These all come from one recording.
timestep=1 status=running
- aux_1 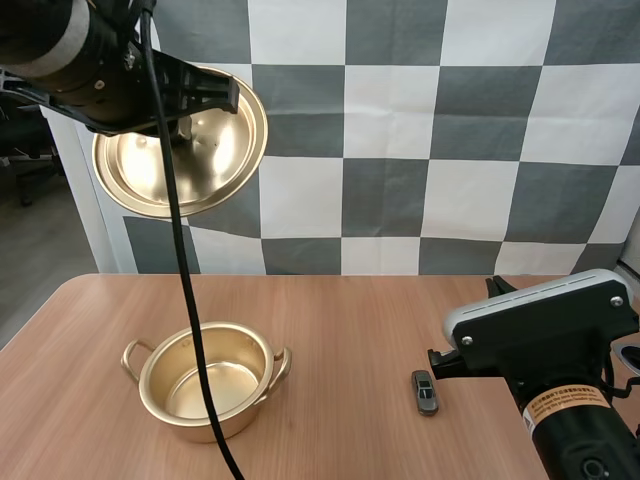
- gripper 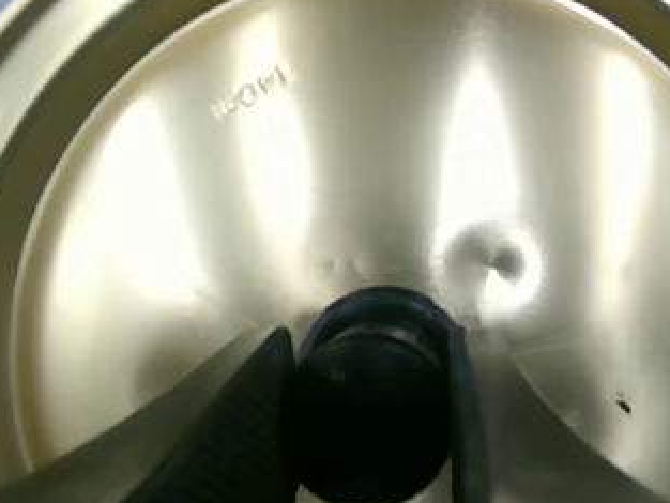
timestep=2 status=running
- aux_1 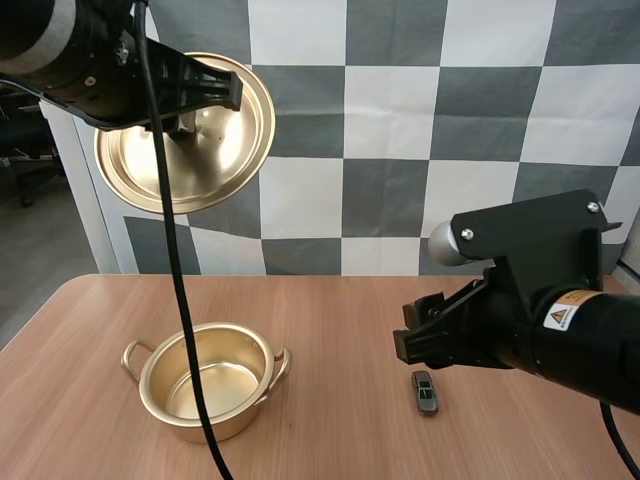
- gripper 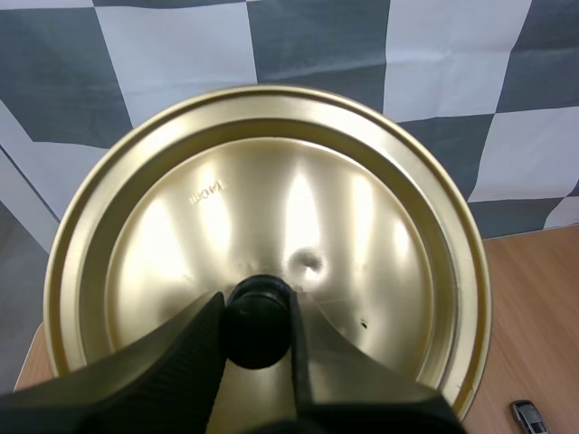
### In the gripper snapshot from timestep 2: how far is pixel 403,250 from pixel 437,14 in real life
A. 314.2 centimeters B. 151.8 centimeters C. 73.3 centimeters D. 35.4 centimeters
D.

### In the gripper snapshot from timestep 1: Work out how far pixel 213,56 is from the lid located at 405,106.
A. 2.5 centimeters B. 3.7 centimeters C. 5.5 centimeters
B.

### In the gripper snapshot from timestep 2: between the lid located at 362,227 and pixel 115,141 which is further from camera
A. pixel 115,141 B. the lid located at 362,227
A.

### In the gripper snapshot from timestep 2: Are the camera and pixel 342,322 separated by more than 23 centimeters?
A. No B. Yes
A.

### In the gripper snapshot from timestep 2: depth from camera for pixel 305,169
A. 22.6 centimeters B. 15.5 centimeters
B.

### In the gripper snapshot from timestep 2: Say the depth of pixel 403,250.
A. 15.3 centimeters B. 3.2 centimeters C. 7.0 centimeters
A.

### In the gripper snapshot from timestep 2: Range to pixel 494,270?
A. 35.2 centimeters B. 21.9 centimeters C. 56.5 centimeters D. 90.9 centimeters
C.

